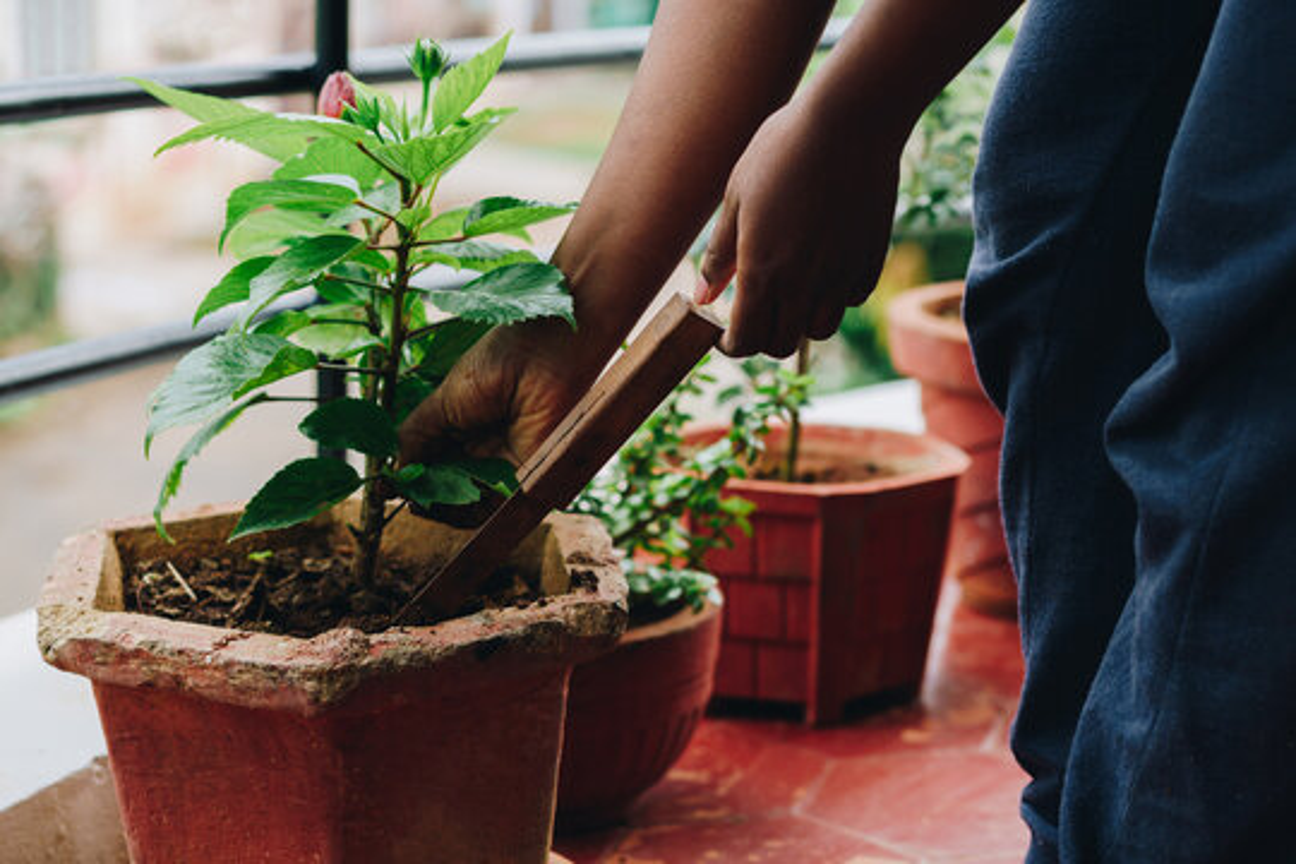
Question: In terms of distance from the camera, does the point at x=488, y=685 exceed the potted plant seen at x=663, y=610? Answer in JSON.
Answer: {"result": false}

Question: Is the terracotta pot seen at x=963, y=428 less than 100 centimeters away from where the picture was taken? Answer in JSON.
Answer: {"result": false}

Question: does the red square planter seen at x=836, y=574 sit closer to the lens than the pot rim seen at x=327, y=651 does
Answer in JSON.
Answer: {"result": false}

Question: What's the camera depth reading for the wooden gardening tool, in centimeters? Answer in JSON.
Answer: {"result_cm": 143}

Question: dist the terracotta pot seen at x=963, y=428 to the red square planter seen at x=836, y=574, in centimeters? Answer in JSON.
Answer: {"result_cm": 35}

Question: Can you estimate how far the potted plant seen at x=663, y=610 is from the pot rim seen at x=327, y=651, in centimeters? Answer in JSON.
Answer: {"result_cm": 56}

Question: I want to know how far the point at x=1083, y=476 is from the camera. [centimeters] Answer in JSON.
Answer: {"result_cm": 129}

